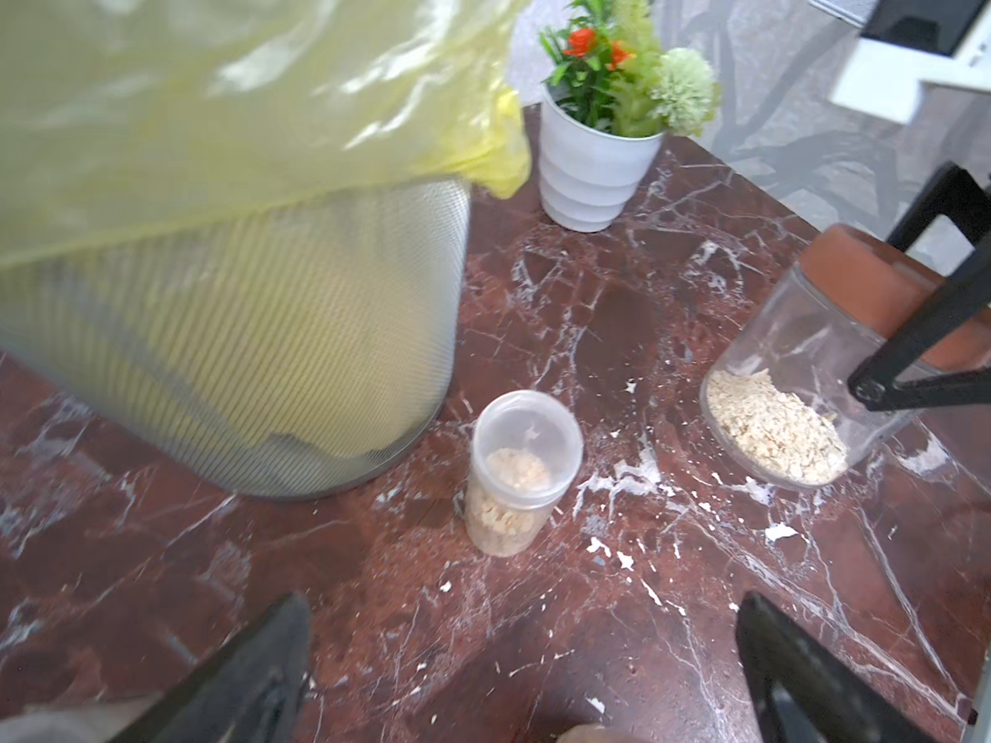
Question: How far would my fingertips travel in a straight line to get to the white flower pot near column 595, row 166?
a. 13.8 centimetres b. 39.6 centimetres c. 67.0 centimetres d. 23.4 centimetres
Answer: b

